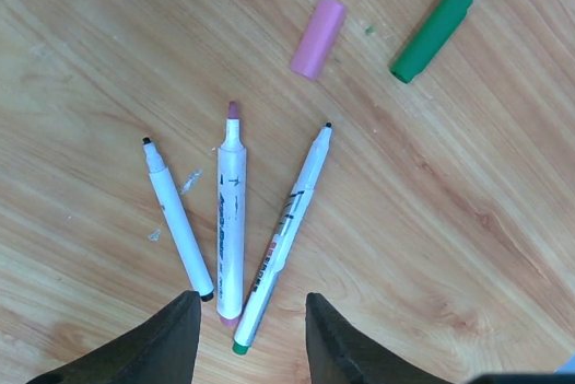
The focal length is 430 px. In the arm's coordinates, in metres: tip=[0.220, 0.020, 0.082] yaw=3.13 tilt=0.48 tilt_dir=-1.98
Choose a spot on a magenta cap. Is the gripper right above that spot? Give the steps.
Magenta cap: pixel (325, 24)
Spot straight below the gripper: (231, 238)
Offset right in the image ≈ 0.041 m
Offset up in the image ≈ 0.091 m
Image right, in the arm's axes = (cos(yaw), sin(yaw)) = (cos(3.13), sin(3.13)) = (-1.000, 0.012)
Image up, in the arm's axes = (-sin(yaw), cos(yaw)) = (-0.012, -1.000)
Move = offset right · image right + offset up · image up = 0.041 · (-1.000, 0.012) + 0.091 · (-0.012, -1.000) = (-0.042, -0.091) m
Target = tip + move = (0.220, 0.020) + (-0.042, -0.091) = (0.178, -0.071) m
Length of the move = √((-0.042)² + (-0.091)²) = 0.100 m
Lined up (within 0.02 m)? 0.100 ≥ 0.02, so no
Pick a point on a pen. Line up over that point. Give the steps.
Pen: pixel (303, 190)
Spot straight below the gripper: (231, 238)
Offset right in the image ≈ 0.035 m
Offset up in the image ≈ 0.021 m
Image right, in the arm's axes = (cos(yaw), sin(yaw)) = (cos(3.13), sin(3.13)) = (-1.000, 0.012)
Image up, in the arm's axes = (-sin(yaw), cos(yaw)) = (-0.012, -1.000)
Move = offset right · image right + offset up · image up = 0.035 · (-1.000, 0.012) + 0.021 · (-0.012, -1.000) = (-0.035, -0.021) m
Target = tip + move = (0.220, 0.020) + (-0.035, -0.021) = (0.185, -0.001) m
Length of the move = √((-0.035)² + (-0.021)²) = 0.041 m
Already lined up (within 0.02 m)? 0.041 ≥ 0.02, so no
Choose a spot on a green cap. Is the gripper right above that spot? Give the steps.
Green cap: pixel (449, 13)
Spot straight below the gripper: (231, 238)
Offset right in the image ≈ 0.095 m
Offset up in the image ≈ 0.096 m
Image right, in the arm's axes = (cos(yaw), sin(yaw)) = (cos(3.13), sin(3.13)) = (-1.000, 0.012)
Image up, in the arm's axes = (-sin(yaw), cos(yaw)) = (-0.012, -1.000)
Move = offset right · image right + offset up · image up = 0.095 · (-1.000, 0.012) + 0.096 · (-0.012, -1.000) = (-0.096, -0.095) m
Target = tip + move = (0.220, 0.020) + (-0.096, -0.095) = (0.124, -0.075) m
Length of the move = √((-0.096)² + (-0.095)²) = 0.135 m
Lined up (within 0.02 m)? 0.135 ≥ 0.02, so no
